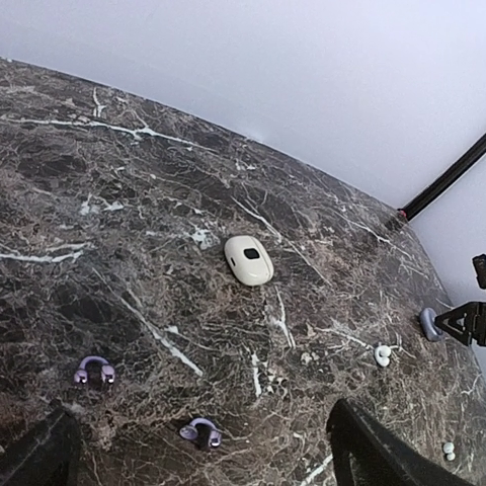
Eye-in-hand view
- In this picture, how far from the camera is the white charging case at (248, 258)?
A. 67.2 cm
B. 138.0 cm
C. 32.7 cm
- C.
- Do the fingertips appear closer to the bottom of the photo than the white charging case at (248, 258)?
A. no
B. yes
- B.
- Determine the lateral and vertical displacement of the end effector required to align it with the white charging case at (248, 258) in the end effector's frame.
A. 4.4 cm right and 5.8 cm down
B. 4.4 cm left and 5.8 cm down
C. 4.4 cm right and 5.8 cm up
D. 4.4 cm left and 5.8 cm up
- A.
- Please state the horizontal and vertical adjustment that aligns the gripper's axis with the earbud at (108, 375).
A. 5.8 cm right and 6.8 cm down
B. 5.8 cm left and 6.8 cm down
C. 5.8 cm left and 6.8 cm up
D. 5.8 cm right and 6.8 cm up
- B.
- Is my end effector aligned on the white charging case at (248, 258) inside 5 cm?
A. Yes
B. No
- B.
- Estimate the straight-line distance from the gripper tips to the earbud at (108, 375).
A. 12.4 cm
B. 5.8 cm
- A.
